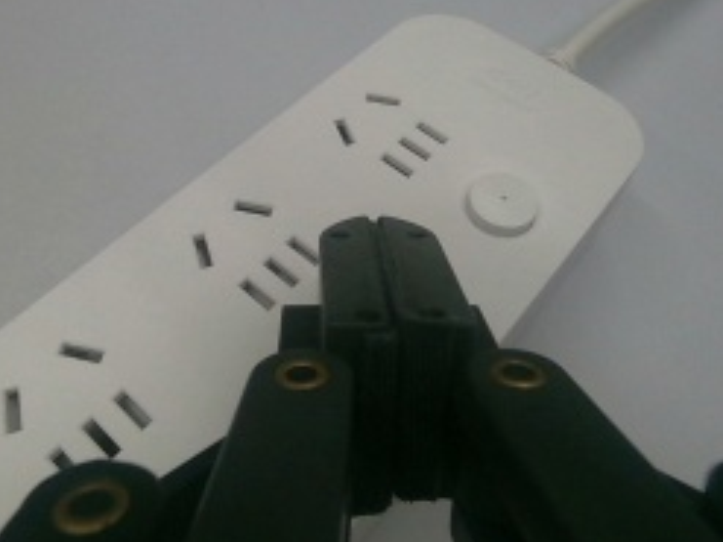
What's the camera depth reading for the round button? No need to be exact. Answer: 13 cm
What's the range from the camera to the power strip? No need to be exact. Answer: 14 cm
